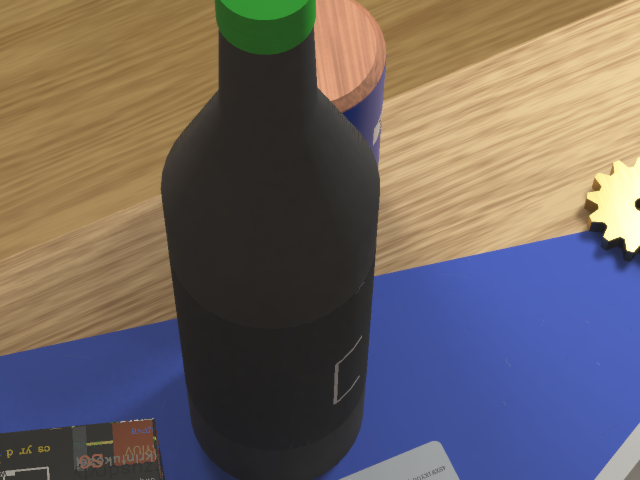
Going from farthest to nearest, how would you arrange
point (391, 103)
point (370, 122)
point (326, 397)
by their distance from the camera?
point (391, 103) > point (370, 122) > point (326, 397)

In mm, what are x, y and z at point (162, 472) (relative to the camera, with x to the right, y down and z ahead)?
(-54, 80, 618)

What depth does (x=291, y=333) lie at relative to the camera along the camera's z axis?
0.637 meters

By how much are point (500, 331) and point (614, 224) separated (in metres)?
0.074

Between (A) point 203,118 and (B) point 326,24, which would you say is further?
(B) point 326,24

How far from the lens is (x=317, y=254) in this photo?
599 mm

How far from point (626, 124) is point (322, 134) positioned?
12.39 inches

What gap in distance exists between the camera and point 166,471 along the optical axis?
0.766 m

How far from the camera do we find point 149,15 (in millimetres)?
1736

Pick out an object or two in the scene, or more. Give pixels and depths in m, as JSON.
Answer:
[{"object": "bottle", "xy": [272, 252], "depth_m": 0.594}]

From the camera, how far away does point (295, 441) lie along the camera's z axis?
2.369ft

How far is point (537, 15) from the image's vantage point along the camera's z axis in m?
1.741

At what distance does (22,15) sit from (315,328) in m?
1.159

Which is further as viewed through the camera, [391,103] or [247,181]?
[391,103]

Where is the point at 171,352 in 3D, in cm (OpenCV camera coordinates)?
(-6.6, 5.0, 79.4)

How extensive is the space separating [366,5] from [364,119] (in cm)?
102.6

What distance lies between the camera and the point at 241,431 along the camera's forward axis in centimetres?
71.7

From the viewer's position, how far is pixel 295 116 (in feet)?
1.836
